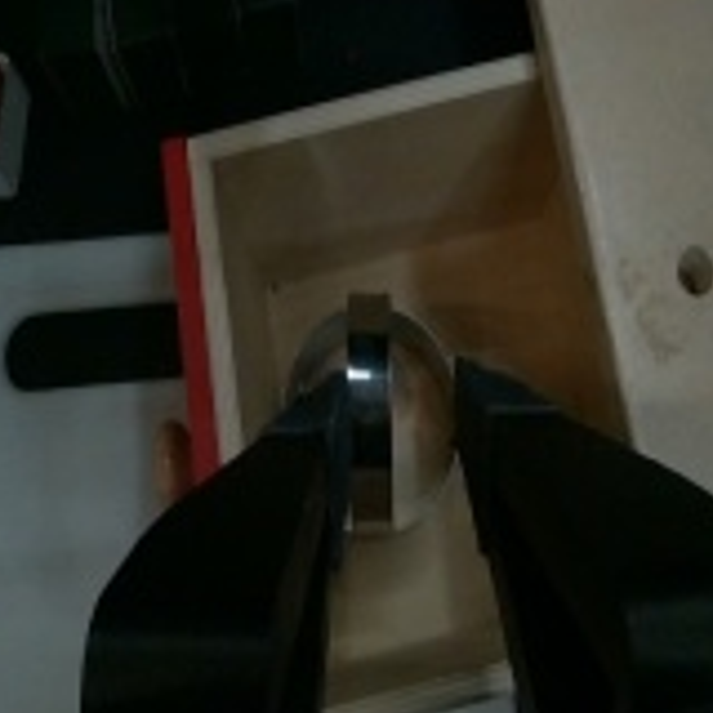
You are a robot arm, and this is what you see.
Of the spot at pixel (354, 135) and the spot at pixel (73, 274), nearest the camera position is the spot at pixel (354, 135).
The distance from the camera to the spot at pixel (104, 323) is 0.263 m.
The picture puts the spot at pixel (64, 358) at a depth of 0.260 m.
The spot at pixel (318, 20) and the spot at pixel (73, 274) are 0.128 m apart.
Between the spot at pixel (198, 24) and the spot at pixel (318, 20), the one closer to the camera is the spot at pixel (198, 24).
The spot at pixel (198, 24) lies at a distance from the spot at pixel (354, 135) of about 0.091 m.
